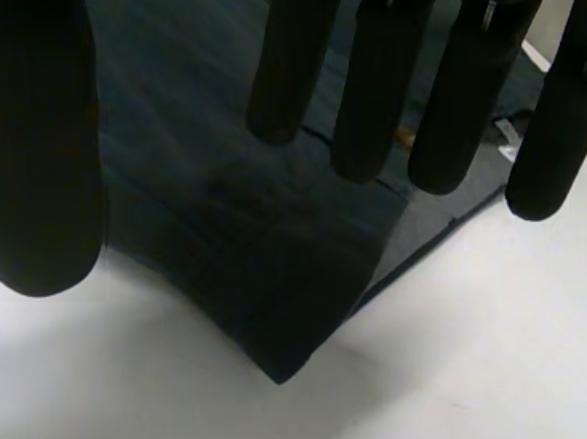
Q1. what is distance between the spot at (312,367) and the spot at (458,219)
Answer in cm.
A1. Around 12.9 cm, point to point.

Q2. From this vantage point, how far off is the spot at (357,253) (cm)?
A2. I'd estimate 26.1 cm.

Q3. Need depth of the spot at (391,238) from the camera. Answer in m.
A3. 0.277 m, roughly.

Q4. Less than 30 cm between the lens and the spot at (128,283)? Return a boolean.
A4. True

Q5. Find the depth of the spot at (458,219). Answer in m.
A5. 0.311 m or so.

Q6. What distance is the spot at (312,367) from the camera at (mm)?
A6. Its depth is about 220 mm.

